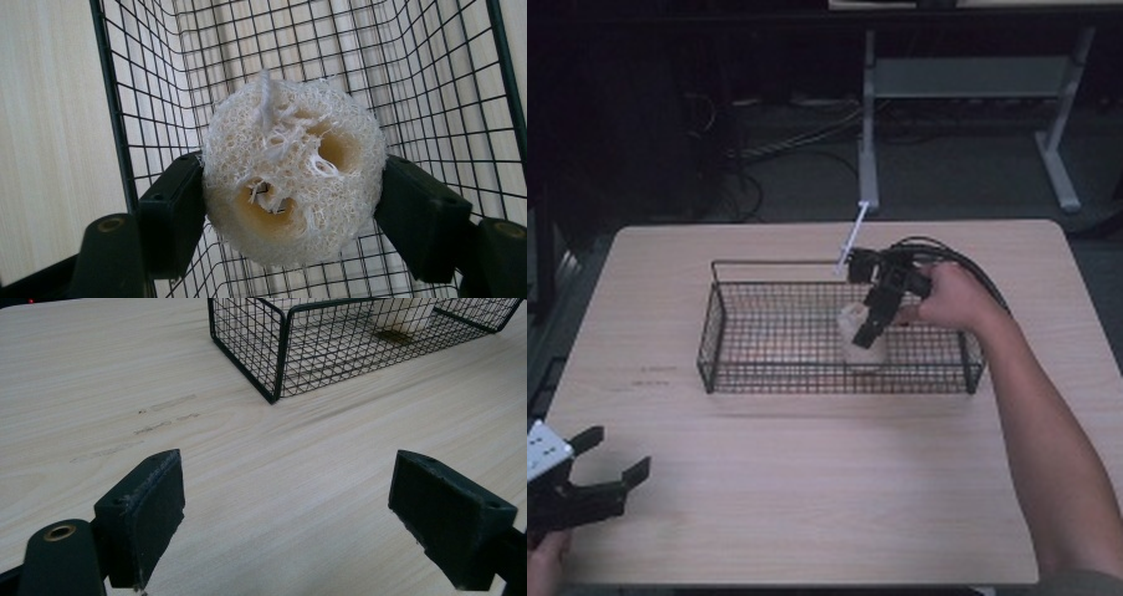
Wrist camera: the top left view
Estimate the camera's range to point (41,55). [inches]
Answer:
I'd say 7.7 inches.
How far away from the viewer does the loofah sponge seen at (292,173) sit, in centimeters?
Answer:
7.1 centimeters, roughly.
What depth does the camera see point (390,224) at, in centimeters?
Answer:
Somewhere near 8.1 centimeters.
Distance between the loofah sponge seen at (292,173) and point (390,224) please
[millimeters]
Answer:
Roughly 36 millimeters in a straight line.
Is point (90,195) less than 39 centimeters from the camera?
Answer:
yes
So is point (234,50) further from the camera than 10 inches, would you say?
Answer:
no
